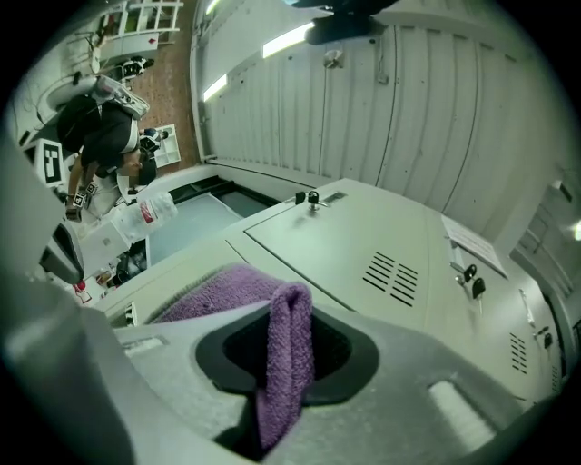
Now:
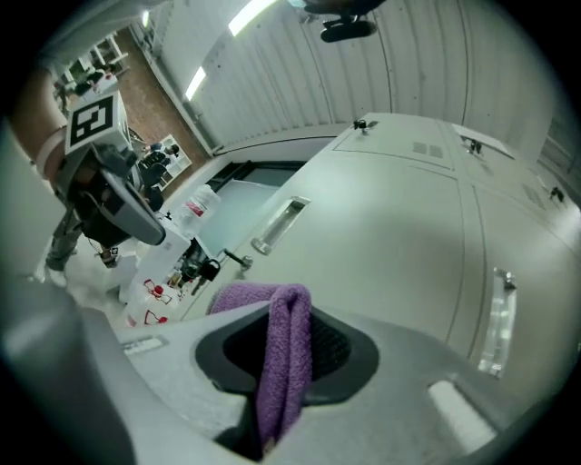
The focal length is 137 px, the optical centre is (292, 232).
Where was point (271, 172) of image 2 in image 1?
[247, 200]
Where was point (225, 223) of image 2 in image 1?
[179, 237]
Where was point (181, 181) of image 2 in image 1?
[164, 172]
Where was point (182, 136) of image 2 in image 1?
[184, 131]
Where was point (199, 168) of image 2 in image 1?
[185, 168]
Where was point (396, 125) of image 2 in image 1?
[365, 207]
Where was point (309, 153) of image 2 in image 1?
[284, 196]
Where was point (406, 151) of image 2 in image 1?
[348, 276]
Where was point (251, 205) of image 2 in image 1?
[212, 228]
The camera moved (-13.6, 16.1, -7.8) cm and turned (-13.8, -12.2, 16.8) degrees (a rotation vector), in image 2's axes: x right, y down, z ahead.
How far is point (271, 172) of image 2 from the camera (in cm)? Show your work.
In image 1: (247, 200)
Lens distortion: small
With the camera's turn undone = (247, 200) rotated by (13.8, 12.2, -16.8) degrees = (263, 177)
Disparity in x = 263 − 271 = -8 px, too small to triangulate
Depth ≈ 244.8 cm
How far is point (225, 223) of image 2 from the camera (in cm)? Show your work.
In image 1: (179, 237)
Lens distortion: too large to triangulate
Depth ≈ 181.7 cm
